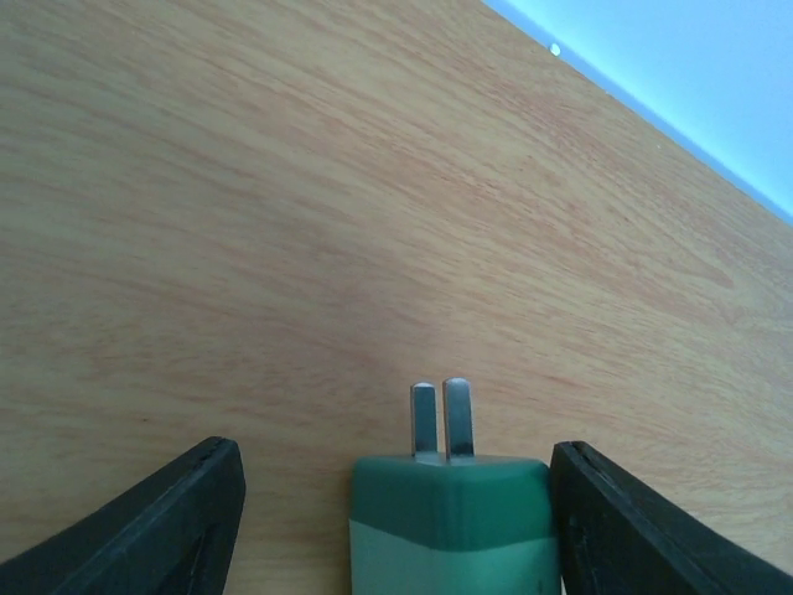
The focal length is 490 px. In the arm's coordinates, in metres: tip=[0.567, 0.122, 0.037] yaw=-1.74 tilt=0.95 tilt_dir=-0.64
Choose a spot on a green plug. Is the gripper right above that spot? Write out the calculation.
Green plug: pixel (452, 521)
Going straight down, the gripper lands at: (395, 465)
Offset right in the picture ≈ 0.001 m
Offset up in the picture ≈ -0.009 m
Picture right, in the arm's axes = (cos(yaw), sin(yaw)) = (cos(-1.74), sin(-1.74)) = (-0.168, -0.986)
Picture up, in the arm's axes = (-sin(yaw), cos(yaw)) = (0.986, -0.168)
Move = offset right * picture right + offset up * picture up = 0.001 * (-0.168, -0.986) + (-0.009) * (0.986, -0.168) = (-0.009, 0.001) m
New position = tip + move = (0.567, 0.122) + (-0.009, 0.001) = (0.558, 0.123) m
Distance to move = sqrt((-0.009)^2 + 0.001^2) = 0.009 m
Lined up (within 0.02 m)? 0.009 < 0.02, so yes
